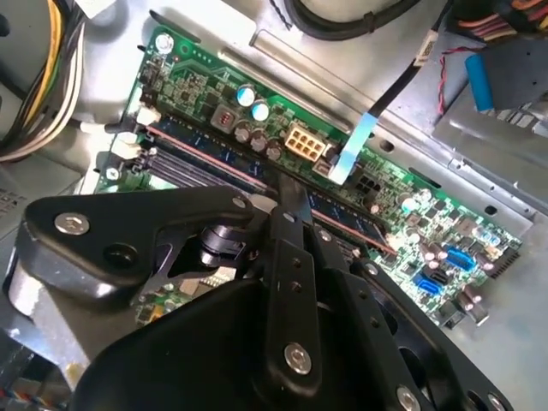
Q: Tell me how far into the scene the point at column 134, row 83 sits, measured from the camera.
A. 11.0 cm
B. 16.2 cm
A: B
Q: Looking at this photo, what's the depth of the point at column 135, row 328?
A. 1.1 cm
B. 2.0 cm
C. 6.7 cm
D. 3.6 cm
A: C
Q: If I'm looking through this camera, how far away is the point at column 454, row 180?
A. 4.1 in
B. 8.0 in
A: B
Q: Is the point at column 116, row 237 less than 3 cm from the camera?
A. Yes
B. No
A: B
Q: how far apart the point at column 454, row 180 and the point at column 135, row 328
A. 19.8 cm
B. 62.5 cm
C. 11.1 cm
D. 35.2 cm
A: A
